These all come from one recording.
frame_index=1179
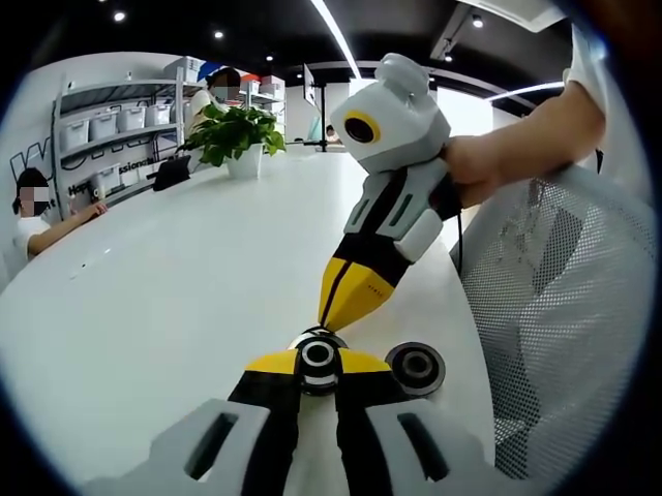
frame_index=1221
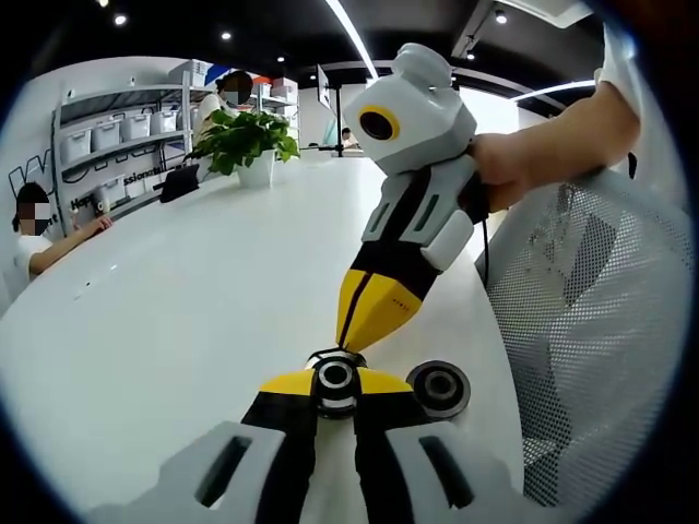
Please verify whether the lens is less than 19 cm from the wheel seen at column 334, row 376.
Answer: yes
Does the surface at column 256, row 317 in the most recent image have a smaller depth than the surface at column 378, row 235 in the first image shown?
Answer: no
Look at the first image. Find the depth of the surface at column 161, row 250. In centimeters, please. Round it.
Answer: about 27 cm
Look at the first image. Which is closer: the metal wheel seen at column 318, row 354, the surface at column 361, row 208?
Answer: the metal wheel seen at column 318, row 354
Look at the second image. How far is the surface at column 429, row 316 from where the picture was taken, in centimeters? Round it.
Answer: about 19 cm
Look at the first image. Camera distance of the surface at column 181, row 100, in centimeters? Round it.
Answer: about 156 cm
